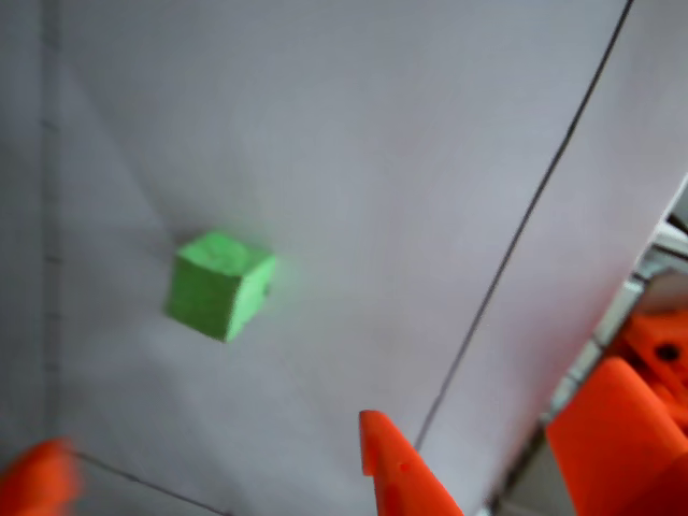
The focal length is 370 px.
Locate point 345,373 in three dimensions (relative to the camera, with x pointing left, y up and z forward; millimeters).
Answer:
(-2, -54, 182)

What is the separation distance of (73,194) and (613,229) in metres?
0.238

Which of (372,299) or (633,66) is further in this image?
(372,299)

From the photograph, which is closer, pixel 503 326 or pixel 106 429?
pixel 503 326

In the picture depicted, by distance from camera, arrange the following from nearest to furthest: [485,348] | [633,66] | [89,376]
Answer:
1. [633,66]
2. [485,348]
3. [89,376]

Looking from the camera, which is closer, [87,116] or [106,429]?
[87,116]

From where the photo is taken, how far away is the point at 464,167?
0.139 meters

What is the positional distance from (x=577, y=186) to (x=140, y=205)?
0.185m

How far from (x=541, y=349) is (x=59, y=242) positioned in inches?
9.55

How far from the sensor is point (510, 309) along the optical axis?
0.155 m

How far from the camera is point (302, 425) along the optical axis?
20.1 centimetres

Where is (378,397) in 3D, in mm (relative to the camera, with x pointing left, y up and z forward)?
(-18, -66, 183)

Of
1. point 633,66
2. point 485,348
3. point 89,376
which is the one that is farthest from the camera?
point 89,376

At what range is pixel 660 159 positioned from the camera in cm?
12.3

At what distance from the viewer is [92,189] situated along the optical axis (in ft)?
0.597

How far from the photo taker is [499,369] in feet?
0.543

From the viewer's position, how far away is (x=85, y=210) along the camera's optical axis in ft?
0.615

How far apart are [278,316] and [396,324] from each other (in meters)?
0.056

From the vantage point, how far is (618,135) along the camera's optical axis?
0.124 m

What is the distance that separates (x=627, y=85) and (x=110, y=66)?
195mm

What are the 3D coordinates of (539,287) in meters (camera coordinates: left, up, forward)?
(-0.078, -0.010, 0.149)

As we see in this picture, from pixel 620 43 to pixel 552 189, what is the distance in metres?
0.048

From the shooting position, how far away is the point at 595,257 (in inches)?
5.50
